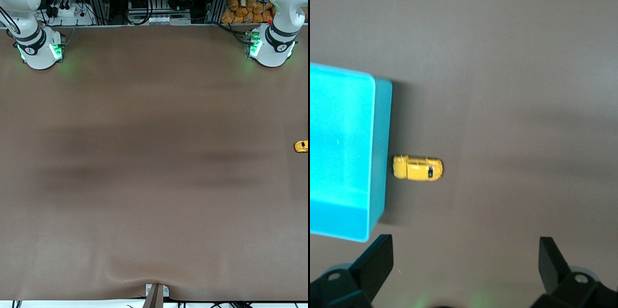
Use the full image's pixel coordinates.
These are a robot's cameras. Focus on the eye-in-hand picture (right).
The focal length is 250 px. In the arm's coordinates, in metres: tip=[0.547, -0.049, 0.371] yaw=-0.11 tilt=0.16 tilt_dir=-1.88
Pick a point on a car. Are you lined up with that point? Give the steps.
Car: pixel (418, 169)
Where the gripper would land: (482, 142)
Gap right in the picture ≈ -0.133 m
Gap up in the picture ≈ -0.050 m
Picture right, in the arm's axes = (cos(yaw), sin(yaw)) = (cos(-0.11), sin(-0.11)) = (0.994, -0.110)
Picture up, in the arm's axes = (-sin(yaw), cos(yaw)) = (0.110, 0.994)
Move = gap right × picture right + gap up × picture up = -0.133 × (0.994, -0.110) + (-0.050) × (0.110, 0.994) = (-0.138, -0.035) m
Goal = tip + move = (0.547, -0.049) + (-0.138, -0.035) = (0.409, -0.084) m
Distance to move = √((-0.138)² + (-0.035)²) = 0.142 m
Lined up (within 0.02 m)? 0.142 ≥ 0.02, so no
